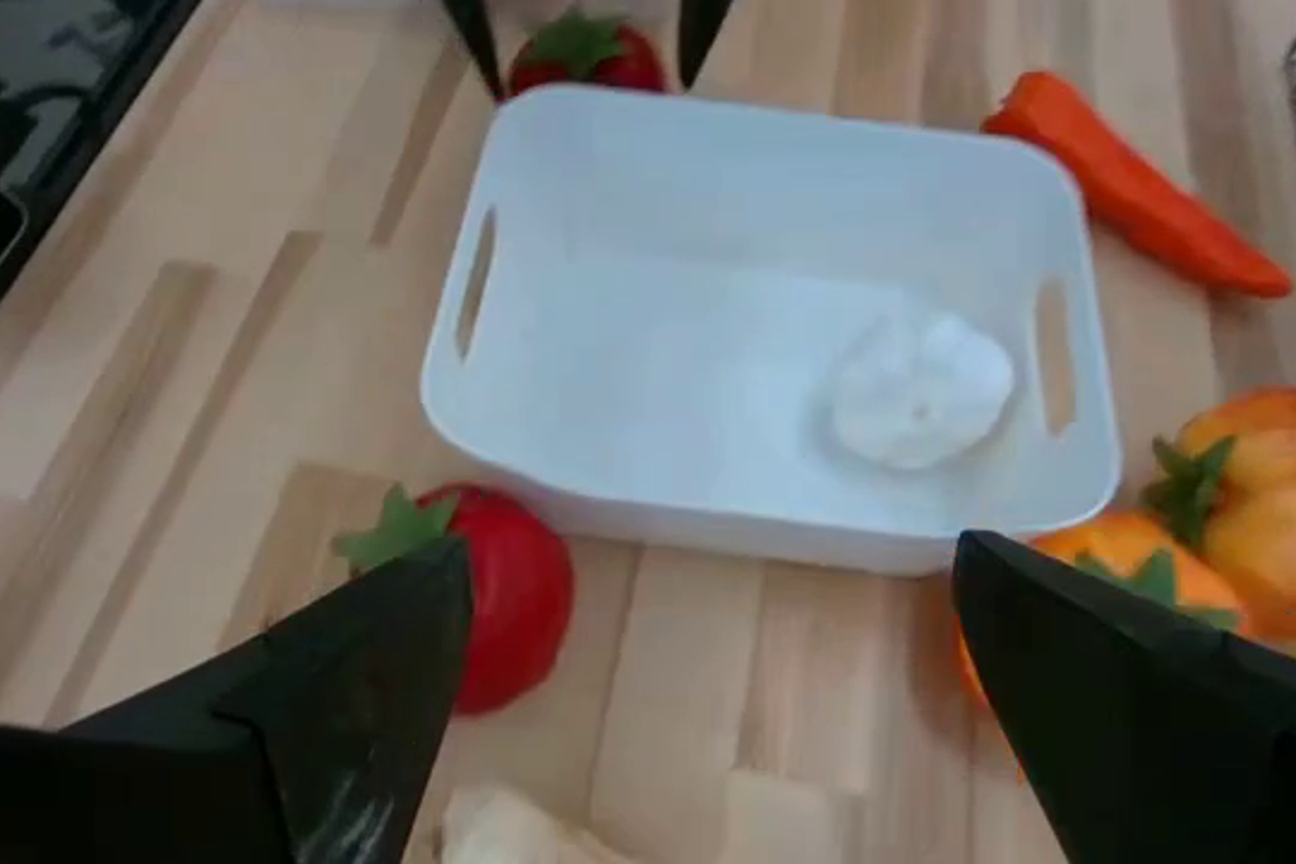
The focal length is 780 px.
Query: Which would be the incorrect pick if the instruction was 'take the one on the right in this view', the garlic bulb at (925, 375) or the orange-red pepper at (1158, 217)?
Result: the garlic bulb
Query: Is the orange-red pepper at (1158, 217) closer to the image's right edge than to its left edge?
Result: yes
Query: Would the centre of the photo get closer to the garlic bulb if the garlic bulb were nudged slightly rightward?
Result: no
